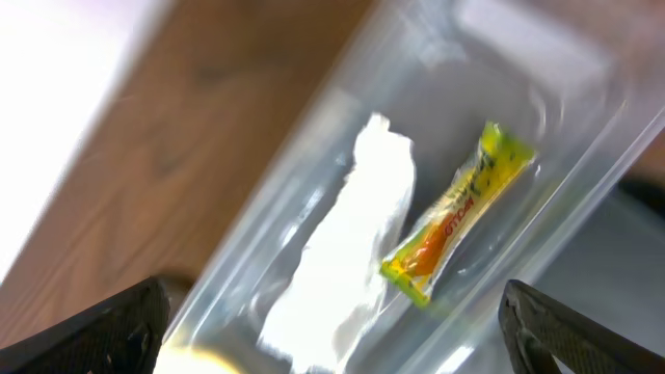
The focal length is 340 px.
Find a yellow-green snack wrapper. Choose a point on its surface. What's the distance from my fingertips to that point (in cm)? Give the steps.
Where the fingertips would meet: pixel (328, 309), depth ≈ 9.5 cm
Yellow-green snack wrapper: pixel (414, 264), depth ≈ 24.5 cm
Ahead = object depth - fingertip depth = 24.5 - 9.5 = 15.0 cm
Right of the fingertips ≈ 6.2 cm
Down from the fingertips ≈ 2.3 cm
Total distance = √(ahead² + right² + down²) = √(15.0² + 6.2² + 2.3²) = 16.4 cm
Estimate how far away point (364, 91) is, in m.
0.278
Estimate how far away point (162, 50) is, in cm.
32.5
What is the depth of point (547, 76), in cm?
24.4
